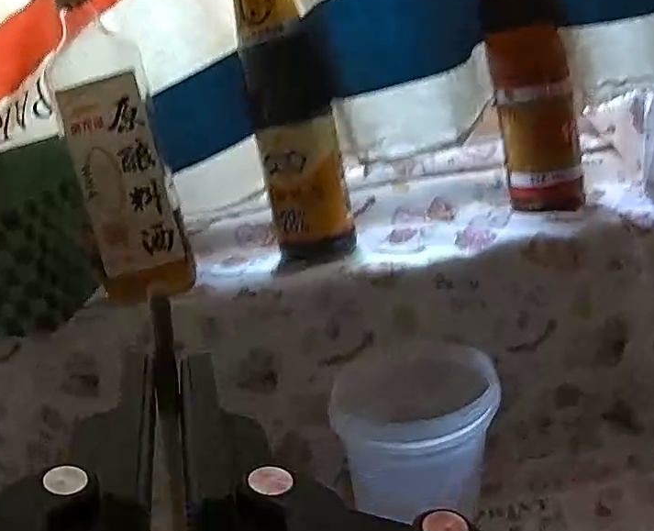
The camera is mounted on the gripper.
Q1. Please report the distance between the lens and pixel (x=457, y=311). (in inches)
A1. It's roughly 14.5 inches from the lens.

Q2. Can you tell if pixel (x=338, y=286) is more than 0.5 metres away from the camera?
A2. No

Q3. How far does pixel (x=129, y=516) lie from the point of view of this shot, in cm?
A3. Pixel (x=129, y=516) sits about 6.9 centimetres away.

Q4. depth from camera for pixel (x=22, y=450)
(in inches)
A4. 16.3 inches or so.

